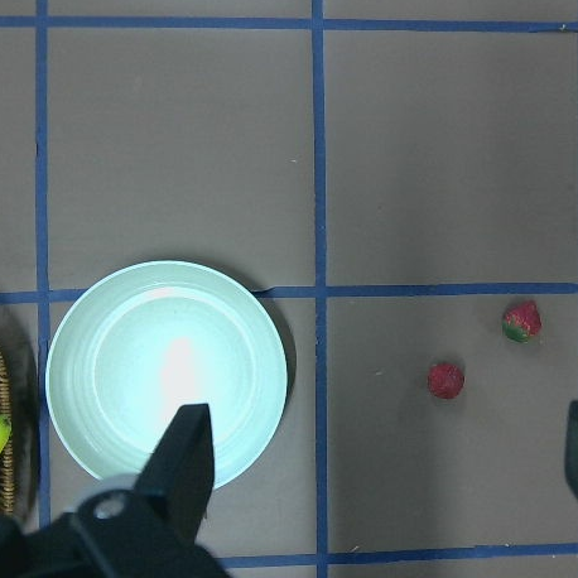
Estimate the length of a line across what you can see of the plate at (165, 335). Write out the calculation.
Actual size ≈ 19.3 cm
Edge pixels: (47, 361), (285, 382)
Apparent size = √((285 - 47)² + (382 - 361)²) = 239 px
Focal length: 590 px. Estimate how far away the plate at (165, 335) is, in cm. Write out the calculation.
Distance = focal length · actual size / apparent size = 590 · 19.3 / 239 = 47.6 cm
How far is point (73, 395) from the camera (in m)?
0.49
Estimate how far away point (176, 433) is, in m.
0.13
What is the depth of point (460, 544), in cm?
52.5
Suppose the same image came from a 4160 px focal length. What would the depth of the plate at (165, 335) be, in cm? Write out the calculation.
Distance = focal length · actual size / apparent size = 4160 · 19.3 / 239 = 335.9 cm
